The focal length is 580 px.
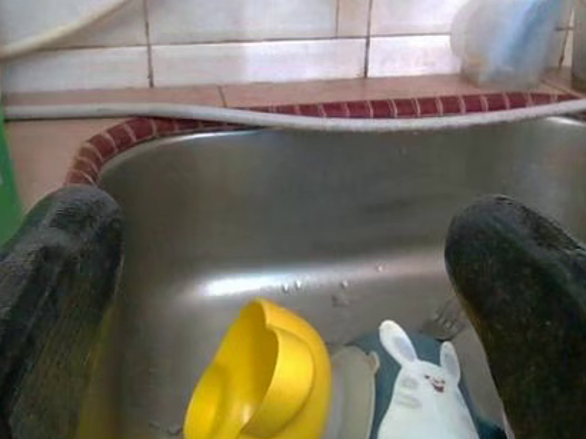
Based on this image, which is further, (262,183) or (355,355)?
(262,183)

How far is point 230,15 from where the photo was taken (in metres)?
0.460

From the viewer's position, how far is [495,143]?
0.464 metres

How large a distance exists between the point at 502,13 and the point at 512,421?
0.434 meters

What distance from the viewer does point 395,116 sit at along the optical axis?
453mm

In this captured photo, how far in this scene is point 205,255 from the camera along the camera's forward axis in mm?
444

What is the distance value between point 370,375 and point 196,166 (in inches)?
7.55

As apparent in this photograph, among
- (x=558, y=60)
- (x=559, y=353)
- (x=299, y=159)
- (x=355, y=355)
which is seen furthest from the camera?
(x=558, y=60)

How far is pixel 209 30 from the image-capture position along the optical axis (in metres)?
0.462

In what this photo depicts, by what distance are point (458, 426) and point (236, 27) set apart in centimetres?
33.5

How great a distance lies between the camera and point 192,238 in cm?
43.2

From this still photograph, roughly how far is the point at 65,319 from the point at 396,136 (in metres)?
0.393

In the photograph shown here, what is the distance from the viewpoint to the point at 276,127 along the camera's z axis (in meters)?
0.422

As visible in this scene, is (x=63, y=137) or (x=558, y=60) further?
(x=558, y=60)

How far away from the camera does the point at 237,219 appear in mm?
447

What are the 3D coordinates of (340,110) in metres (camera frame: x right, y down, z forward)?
(0.036, -0.084, 0.445)

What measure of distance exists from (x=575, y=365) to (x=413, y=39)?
1.553 ft

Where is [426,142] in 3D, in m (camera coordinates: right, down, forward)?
(0.103, -0.060, 0.451)

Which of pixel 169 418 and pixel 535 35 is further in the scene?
pixel 535 35

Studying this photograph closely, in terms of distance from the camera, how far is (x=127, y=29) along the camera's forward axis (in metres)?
0.446

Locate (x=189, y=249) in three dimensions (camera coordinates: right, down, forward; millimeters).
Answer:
(-79, 22, 433)

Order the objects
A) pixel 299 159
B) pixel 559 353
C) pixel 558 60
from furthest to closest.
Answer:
1. pixel 558 60
2. pixel 299 159
3. pixel 559 353

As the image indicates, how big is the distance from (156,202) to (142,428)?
147 mm
